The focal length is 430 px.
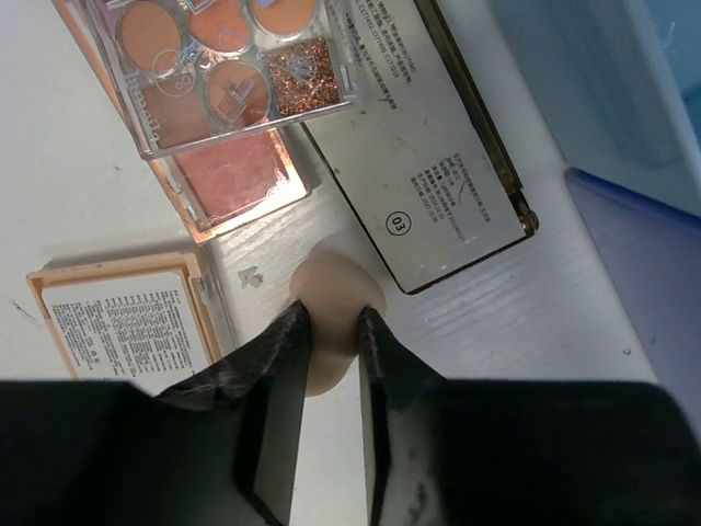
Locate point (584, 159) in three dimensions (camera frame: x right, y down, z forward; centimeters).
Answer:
(6.7, -3.1, 12.1)

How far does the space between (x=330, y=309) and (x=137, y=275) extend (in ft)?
0.248

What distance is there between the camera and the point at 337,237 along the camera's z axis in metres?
0.158

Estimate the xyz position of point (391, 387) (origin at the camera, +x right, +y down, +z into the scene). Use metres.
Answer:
(0.007, 0.022, 0.077)

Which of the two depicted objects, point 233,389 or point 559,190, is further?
point 559,190

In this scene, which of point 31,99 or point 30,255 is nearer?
point 31,99

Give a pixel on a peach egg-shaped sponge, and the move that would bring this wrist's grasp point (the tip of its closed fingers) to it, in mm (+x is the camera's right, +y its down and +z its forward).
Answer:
(336, 287), offset (2, -10, -9)

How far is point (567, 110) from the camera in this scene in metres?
0.112

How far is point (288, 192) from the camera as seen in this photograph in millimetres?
146

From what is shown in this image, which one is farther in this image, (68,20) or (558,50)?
(68,20)

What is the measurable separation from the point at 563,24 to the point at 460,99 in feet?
0.137

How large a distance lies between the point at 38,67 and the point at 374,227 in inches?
4.92

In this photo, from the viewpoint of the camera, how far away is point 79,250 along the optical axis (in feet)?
0.546

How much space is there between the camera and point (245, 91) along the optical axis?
4.98 inches

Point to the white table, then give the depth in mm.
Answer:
(66,209), 161 mm

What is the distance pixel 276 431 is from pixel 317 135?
87 mm

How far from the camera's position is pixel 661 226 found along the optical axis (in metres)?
0.094

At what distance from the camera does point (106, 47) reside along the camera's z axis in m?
0.127

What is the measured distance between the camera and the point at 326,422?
0.190 m
